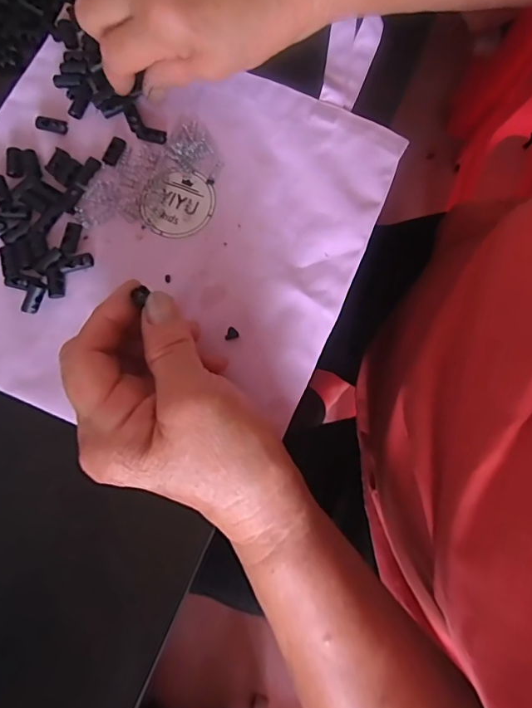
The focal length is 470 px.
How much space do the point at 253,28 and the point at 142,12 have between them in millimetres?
59

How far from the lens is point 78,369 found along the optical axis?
0.229 meters

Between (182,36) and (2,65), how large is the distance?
0.539ft

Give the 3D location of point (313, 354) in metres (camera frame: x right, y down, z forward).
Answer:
(0.030, -0.003, 0.290)

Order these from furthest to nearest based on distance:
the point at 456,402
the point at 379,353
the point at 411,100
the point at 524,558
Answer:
the point at 411,100
the point at 379,353
the point at 456,402
the point at 524,558

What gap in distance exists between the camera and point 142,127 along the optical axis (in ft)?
0.980

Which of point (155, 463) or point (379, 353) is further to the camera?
point (379, 353)

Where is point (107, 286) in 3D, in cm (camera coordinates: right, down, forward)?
(-9.6, -4.5, 30.1)

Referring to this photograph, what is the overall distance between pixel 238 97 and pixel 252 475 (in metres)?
0.238

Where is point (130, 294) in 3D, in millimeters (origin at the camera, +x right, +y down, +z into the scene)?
(-68, -33, 250)

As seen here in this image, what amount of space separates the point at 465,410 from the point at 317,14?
0.240 meters

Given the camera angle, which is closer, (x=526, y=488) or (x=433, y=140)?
(x=526, y=488)

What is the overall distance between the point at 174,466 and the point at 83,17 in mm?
246

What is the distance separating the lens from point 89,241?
0.304 m

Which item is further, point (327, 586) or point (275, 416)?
point (275, 416)

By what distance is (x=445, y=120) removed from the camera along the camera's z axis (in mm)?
961

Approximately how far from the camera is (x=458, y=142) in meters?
0.986

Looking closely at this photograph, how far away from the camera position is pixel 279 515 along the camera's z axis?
237mm

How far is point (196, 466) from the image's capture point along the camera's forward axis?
0.725 ft

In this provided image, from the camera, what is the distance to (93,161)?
30.1 centimetres

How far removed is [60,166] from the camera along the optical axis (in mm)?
302

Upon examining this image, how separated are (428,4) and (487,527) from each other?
30.5cm

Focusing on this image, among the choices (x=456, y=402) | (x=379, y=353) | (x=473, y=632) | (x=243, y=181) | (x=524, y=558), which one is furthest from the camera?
(x=379, y=353)
